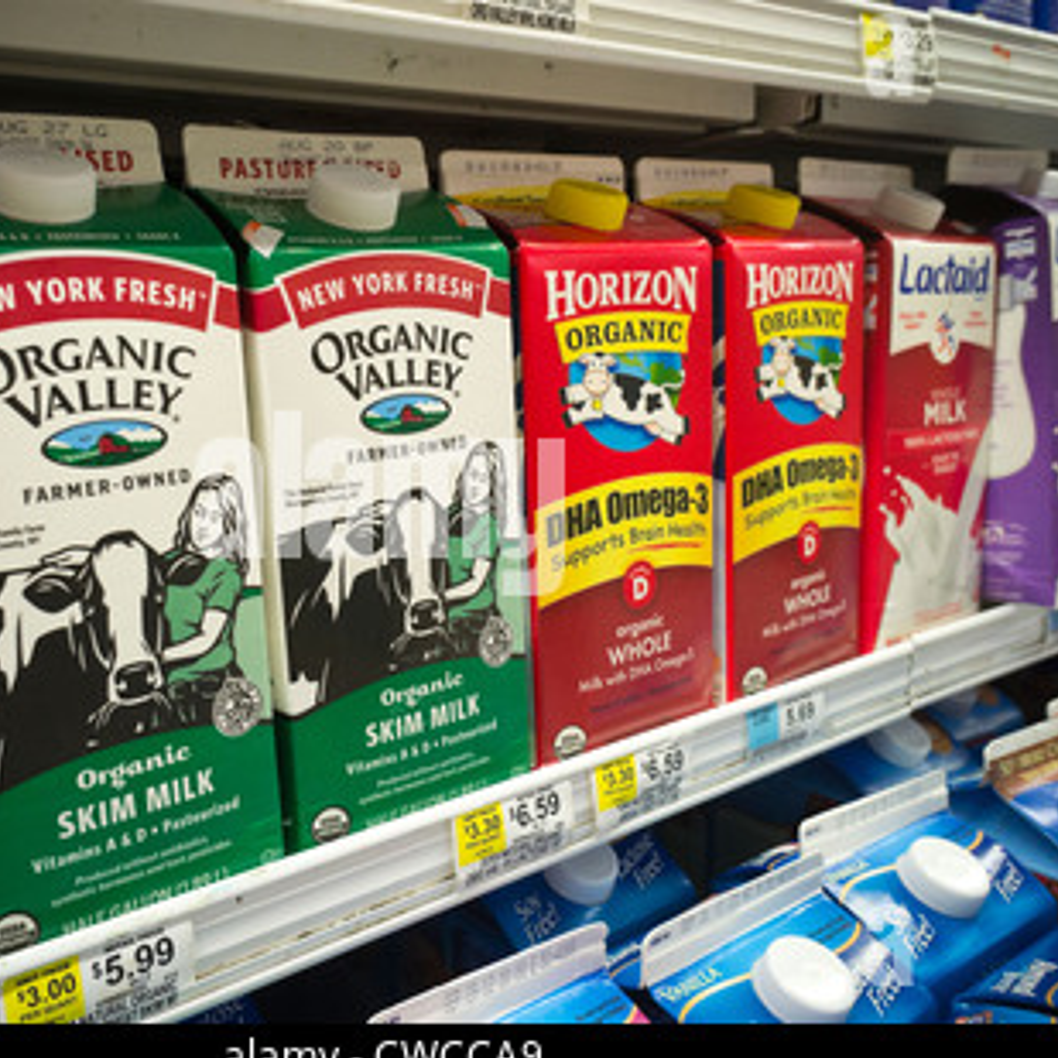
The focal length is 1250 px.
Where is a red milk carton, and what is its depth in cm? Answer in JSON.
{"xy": [607, 446], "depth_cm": 48.6}
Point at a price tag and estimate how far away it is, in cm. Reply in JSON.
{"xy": [104, 980], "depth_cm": 37.8}
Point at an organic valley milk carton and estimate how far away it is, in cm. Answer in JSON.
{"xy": [53, 511], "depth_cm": 37.2}
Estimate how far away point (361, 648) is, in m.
0.432
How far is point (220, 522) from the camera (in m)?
0.401
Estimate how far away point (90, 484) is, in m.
0.377
